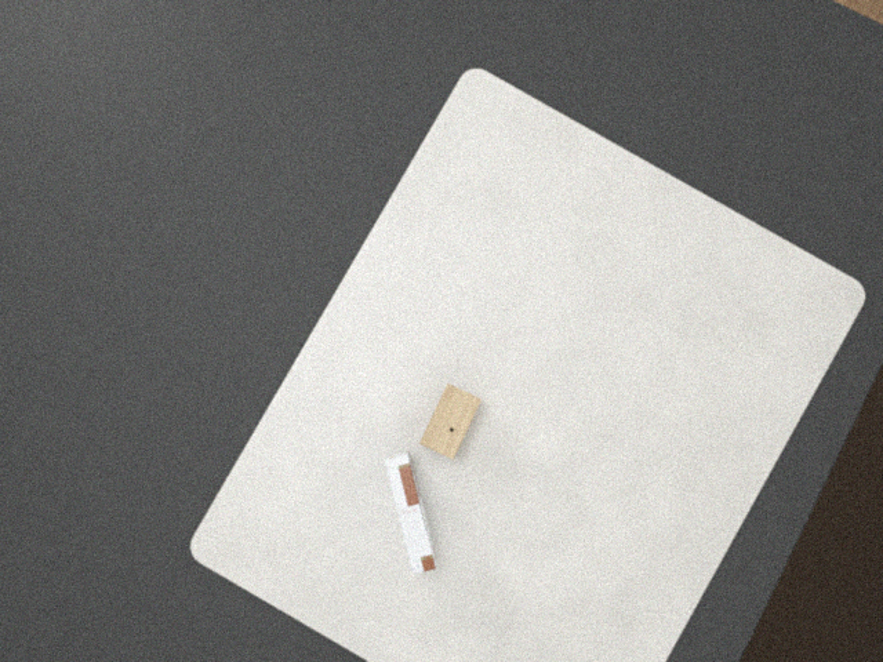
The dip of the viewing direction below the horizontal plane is 87 degrees.
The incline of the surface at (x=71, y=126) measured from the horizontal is 0 degrees.
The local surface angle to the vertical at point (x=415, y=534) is 90 degrees.
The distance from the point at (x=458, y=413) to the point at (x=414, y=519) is 4 inches.
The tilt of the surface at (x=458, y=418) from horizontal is 0 degrees.
